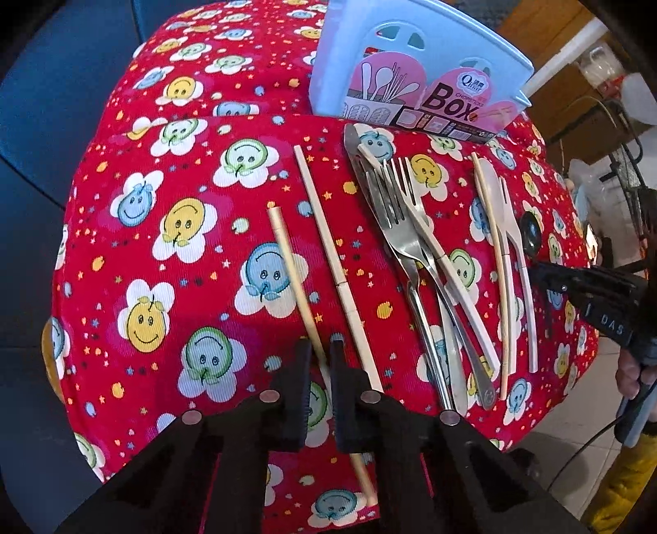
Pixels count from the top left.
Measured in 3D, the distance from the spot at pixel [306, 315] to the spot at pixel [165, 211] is 4 inches.
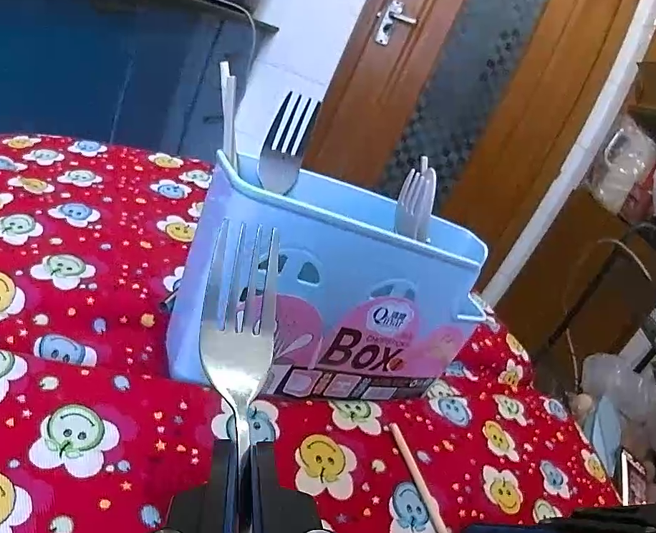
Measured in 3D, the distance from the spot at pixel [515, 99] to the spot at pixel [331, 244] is 59 inches.
